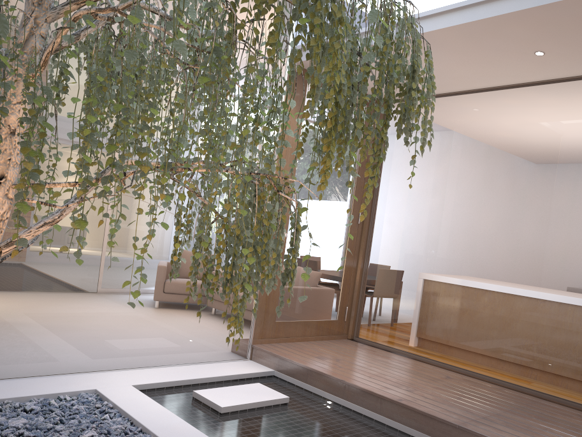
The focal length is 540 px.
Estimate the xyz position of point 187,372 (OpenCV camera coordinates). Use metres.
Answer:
(-0.75, 1.18, 4.34)

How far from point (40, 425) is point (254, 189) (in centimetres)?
193

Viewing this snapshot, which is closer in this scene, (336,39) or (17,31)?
(17,31)

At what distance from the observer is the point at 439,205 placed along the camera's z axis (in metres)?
4.77

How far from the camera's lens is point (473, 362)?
4.21m

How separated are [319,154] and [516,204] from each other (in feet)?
9.06

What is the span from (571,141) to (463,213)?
112 centimetres

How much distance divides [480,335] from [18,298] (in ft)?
10.7

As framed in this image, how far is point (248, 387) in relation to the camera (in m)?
4.02

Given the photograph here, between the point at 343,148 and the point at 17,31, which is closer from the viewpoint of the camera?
the point at 17,31

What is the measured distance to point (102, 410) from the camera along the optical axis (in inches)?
138

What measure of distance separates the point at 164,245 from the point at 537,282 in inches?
113

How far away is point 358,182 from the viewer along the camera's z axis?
5445 millimetres

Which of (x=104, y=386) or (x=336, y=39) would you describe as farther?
(x=104, y=386)

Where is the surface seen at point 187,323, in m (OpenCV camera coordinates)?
(-0.79, 0.83, 4.56)

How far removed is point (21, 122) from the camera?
4.02 ft

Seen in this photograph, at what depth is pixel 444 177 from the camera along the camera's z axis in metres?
4.76

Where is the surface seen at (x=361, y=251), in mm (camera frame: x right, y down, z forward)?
(693, 332, 5481)

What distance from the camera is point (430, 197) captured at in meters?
4.87

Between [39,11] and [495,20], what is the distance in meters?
2.47

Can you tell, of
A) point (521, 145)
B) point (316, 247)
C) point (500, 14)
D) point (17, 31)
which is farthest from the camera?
point (316, 247)

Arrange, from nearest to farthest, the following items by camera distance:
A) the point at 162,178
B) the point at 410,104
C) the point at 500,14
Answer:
the point at 162,178, the point at 410,104, the point at 500,14

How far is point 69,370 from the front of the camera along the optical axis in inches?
162
